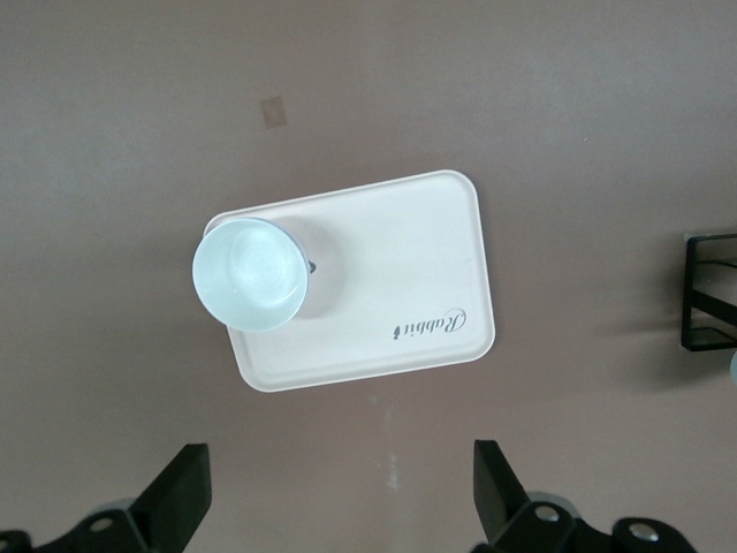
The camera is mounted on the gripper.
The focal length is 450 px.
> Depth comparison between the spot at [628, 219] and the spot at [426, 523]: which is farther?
spot at [426, 523]
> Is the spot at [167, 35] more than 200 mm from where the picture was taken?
yes
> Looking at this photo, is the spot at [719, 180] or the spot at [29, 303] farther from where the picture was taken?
spot at [29, 303]
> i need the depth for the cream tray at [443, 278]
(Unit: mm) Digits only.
506
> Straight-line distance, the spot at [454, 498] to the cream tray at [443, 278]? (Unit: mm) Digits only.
299
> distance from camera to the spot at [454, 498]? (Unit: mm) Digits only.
582
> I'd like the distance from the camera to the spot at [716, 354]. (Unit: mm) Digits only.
516
